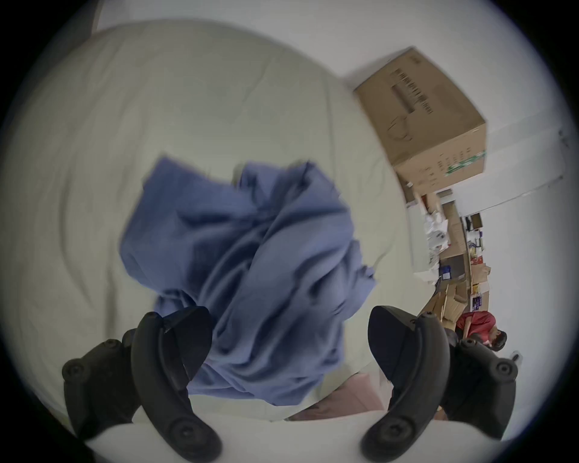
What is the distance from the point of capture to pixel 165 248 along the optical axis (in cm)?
14.3

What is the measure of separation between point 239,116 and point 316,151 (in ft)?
0.535

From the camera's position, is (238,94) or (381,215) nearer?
(238,94)

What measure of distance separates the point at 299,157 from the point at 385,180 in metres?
0.389

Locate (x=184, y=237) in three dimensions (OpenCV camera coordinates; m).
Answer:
(-0.106, 0.006, 0.152)

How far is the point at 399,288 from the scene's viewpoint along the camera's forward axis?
40.8 centimetres

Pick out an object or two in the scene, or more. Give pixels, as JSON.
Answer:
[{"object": "blue shirt", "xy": [250, 251]}]

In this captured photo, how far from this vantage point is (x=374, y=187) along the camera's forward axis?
440 millimetres

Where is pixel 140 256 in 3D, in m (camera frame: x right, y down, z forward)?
(-0.151, 0.025, 0.130)

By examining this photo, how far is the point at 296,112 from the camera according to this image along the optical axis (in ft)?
1.049

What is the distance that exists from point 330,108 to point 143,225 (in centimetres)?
54.2

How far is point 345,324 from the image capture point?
10.30 inches

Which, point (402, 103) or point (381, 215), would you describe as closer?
point (381, 215)

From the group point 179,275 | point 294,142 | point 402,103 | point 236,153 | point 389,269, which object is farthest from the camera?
point 402,103

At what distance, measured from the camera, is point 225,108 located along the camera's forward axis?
0.724 ft

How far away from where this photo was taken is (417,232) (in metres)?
0.549

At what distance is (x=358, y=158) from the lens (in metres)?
0.428

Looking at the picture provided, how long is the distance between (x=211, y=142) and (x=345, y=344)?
0.385 metres
